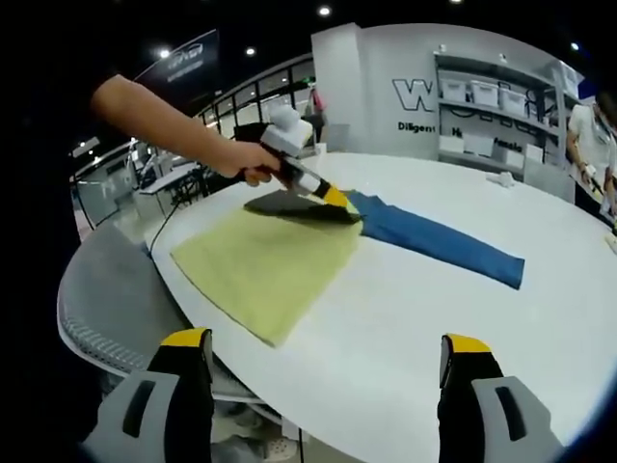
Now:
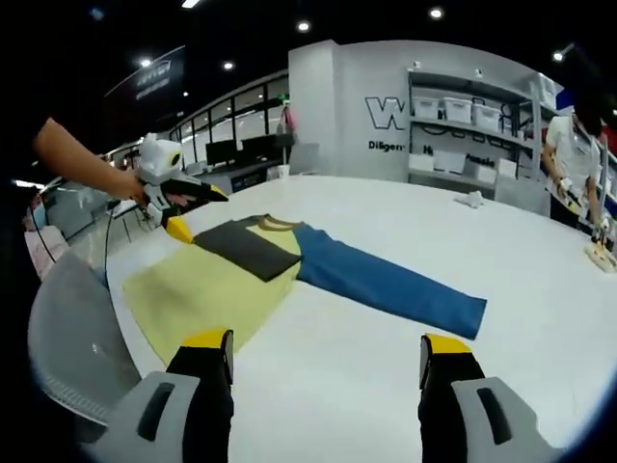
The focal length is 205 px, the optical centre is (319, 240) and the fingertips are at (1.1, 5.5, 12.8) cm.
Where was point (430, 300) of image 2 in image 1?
[479, 255]
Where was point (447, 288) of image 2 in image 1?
[492, 247]
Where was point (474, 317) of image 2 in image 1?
[516, 271]
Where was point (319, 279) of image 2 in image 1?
[383, 234]
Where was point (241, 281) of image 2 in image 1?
[307, 238]
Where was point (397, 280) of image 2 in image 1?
[451, 237]
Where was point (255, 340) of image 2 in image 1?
[325, 297]
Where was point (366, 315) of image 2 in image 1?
[430, 264]
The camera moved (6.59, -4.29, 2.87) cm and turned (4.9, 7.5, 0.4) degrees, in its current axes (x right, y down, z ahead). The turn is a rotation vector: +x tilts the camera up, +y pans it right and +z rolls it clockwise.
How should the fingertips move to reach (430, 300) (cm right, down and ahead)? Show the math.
Match in image 1: (479, 255)
Lens distortion: too large to triangulate
Depth by eye ≈ 26.4 cm
Right of the camera ≈ 16.5 cm
Down from the camera ≈ 8.9 cm
Offset = (right, down, depth) - fingertips = (16.5, 8.9, 26.4) - (1.1, 5.5, 12.8) = (15.4, 3.4, 13.6) cm
Between the fingers? no
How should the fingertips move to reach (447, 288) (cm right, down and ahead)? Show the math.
Match in image 1: (492, 247)
Lens distortion: too large to triangulate
Depth by eye ≈ 28.0 cm
Right of the camera ≈ 20.9 cm
Down from the camera ≈ 7.8 cm
Offset = (right, down, depth) - fingertips = (20.9, 7.8, 28.0) - (1.1, 5.5, 12.8) = (19.8, 2.3, 15.2) cm
Between the fingers? no
